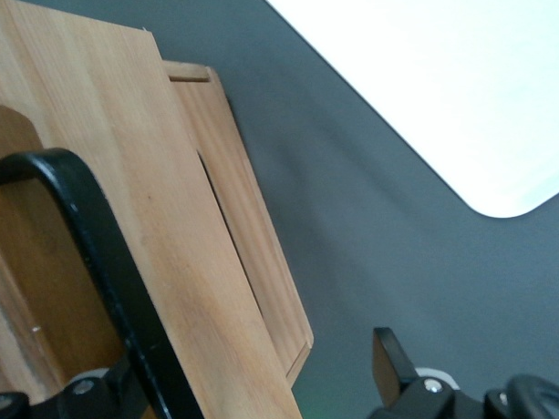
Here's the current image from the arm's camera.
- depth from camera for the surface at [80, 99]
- 16.3 cm
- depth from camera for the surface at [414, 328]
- 36.8 cm
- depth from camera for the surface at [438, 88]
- 29.3 cm
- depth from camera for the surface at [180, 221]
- 19.5 cm
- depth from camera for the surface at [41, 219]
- 13.6 cm
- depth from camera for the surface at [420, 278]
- 34.9 cm
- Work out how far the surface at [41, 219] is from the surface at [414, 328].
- 35.3 cm
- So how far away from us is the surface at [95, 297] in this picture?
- 14.4 cm
